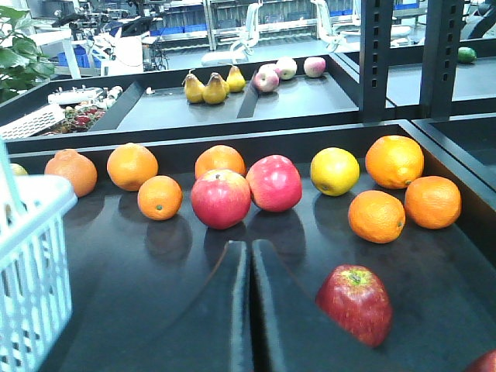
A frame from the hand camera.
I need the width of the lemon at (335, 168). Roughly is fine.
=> about 80 mm
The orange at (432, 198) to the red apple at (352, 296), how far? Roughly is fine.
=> about 239 mm
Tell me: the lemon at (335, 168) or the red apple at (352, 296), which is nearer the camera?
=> the red apple
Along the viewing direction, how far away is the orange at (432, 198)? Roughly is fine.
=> about 526 mm
